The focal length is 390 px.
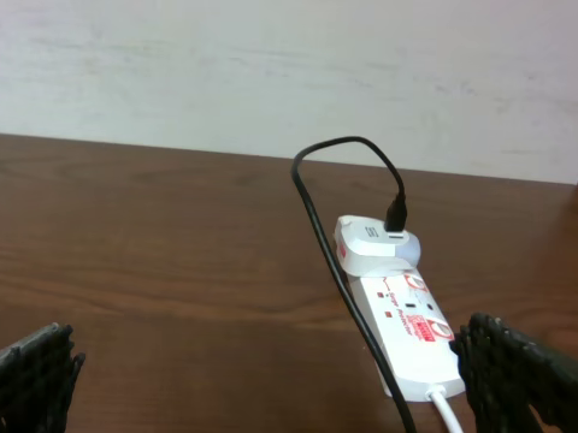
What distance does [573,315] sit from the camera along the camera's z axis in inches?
15.84

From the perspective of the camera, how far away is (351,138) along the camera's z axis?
608 mm

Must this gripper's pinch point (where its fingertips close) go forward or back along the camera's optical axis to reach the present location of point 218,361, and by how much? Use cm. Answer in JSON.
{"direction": "forward", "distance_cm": 18.8}

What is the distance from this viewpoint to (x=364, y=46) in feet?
1.803

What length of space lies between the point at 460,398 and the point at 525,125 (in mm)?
669

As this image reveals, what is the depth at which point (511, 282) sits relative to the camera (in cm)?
43.5

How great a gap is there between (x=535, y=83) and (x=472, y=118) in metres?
0.096

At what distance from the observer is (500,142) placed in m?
0.652

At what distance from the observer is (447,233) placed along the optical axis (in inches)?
19.77

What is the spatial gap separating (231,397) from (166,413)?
0.043 meters

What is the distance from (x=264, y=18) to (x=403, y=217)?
1.091ft

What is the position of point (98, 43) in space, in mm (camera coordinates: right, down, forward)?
(-259, -235, 506)

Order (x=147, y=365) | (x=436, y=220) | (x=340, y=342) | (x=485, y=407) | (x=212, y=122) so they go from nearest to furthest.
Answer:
(x=485, y=407), (x=147, y=365), (x=340, y=342), (x=436, y=220), (x=212, y=122)

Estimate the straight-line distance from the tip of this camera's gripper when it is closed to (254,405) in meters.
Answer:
0.188

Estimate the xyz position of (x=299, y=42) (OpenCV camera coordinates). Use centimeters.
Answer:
(1.3, -23.9, 53.7)

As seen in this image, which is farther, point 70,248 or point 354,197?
point 354,197

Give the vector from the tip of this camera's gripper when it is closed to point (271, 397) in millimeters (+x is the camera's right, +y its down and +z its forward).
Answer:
(-4, 89, 172)

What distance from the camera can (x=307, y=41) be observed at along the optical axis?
0.537 m

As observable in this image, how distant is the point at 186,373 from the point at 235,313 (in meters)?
0.070

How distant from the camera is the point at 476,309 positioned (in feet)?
1.267

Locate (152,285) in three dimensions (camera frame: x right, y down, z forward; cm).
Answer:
(-12.2, 6.1, 33.8)

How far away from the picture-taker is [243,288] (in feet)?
1.163

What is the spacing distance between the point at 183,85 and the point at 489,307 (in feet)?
1.529

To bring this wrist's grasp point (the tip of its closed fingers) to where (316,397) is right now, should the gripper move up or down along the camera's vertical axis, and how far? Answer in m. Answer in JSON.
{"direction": "down", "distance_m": 0.091}

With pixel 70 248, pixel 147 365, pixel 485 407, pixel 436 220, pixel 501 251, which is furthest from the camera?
pixel 436 220

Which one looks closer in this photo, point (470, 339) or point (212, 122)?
point (470, 339)

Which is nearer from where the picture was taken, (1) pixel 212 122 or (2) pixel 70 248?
(2) pixel 70 248
